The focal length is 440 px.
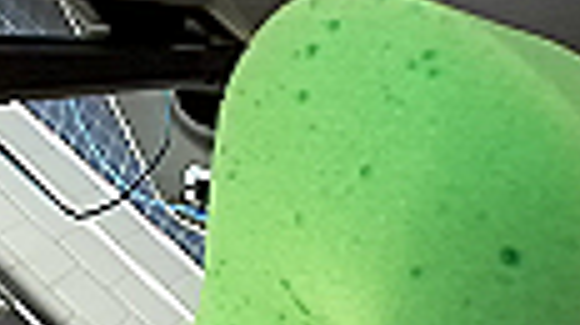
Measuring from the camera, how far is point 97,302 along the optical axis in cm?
95.3

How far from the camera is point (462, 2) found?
12.57 inches

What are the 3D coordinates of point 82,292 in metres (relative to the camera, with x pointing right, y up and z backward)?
(-0.436, -0.276, -0.955)

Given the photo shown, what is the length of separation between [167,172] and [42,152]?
2.497 feet

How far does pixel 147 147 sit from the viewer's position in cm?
52.7

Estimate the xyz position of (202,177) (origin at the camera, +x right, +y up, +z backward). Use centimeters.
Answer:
(-9.7, -1.7, -49.9)

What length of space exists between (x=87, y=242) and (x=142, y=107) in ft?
2.13

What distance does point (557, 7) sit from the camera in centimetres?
29.6

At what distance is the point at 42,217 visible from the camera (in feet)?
3.37

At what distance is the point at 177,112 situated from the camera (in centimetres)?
45.6

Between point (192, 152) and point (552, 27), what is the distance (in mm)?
359

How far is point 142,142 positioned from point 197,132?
0.343ft

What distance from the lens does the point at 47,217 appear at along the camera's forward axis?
3.382 ft

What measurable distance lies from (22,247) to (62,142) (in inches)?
12.09

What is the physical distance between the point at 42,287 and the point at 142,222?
25.5 centimetres

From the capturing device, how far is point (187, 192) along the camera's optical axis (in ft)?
1.69

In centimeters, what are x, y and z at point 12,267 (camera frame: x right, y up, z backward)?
(-56.3, -21.5, -93.4)

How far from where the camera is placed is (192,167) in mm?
496
